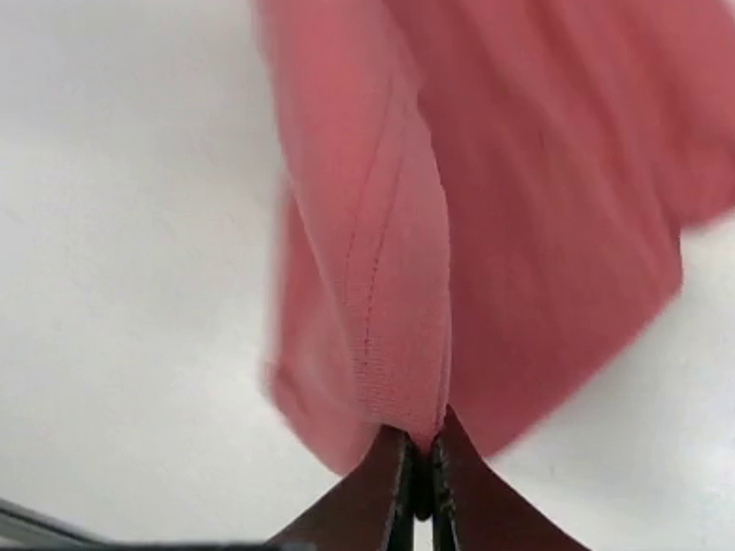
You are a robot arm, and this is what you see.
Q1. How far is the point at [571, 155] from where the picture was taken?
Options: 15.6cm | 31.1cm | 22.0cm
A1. 31.1cm

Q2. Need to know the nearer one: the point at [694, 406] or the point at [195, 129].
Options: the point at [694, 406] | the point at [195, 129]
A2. the point at [694, 406]

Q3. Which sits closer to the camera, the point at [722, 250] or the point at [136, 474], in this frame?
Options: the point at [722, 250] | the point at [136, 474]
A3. the point at [722, 250]

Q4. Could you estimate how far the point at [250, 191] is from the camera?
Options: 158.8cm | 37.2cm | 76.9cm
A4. 37.2cm

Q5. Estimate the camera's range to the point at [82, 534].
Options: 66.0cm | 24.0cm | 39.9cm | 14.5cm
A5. 39.9cm

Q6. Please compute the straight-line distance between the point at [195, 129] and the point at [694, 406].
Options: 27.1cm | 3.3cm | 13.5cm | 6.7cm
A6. 27.1cm

